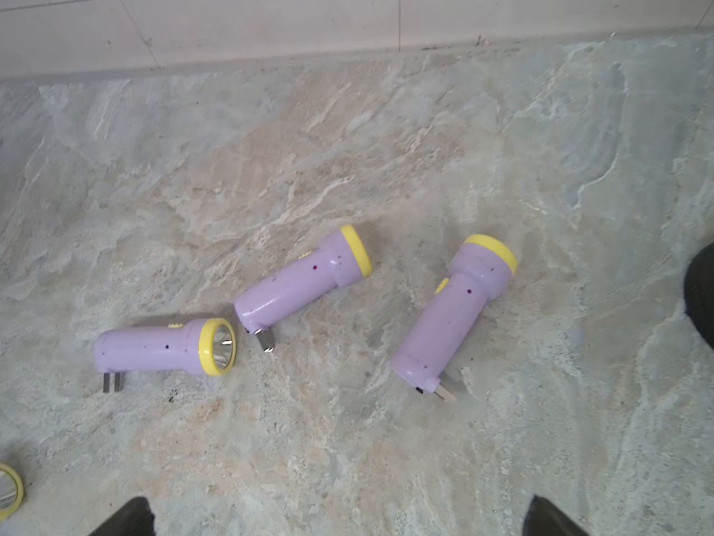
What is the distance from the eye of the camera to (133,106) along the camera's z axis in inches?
20.04

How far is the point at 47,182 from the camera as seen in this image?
0.468m

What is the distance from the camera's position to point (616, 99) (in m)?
0.411

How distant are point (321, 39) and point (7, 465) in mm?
528

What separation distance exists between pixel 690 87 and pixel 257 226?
44.9 cm

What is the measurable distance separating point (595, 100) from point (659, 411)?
28.6cm

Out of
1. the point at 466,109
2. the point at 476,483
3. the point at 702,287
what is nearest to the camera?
the point at 476,483

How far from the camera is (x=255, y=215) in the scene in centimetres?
40.1

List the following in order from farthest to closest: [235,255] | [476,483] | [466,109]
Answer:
[466,109], [235,255], [476,483]

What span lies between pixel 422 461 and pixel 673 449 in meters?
0.175

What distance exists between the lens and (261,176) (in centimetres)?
42.4

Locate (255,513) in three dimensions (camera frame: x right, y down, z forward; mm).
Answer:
(-81, 181, 279)

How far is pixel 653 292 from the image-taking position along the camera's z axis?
32.1 cm

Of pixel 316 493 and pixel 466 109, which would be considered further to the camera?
pixel 466 109

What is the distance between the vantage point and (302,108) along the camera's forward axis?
0.462 meters

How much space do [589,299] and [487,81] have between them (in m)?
0.250

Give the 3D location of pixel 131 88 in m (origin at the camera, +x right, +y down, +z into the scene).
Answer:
(-0.318, -0.231, 0.526)

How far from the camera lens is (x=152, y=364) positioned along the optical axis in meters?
0.309

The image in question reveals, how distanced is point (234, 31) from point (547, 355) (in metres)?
0.480

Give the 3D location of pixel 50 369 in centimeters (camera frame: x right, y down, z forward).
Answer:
(-31.1, 9.5, 35.4)

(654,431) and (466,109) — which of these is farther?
(466,109)

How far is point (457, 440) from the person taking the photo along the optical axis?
0.287m

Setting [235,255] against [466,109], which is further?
[466,109]
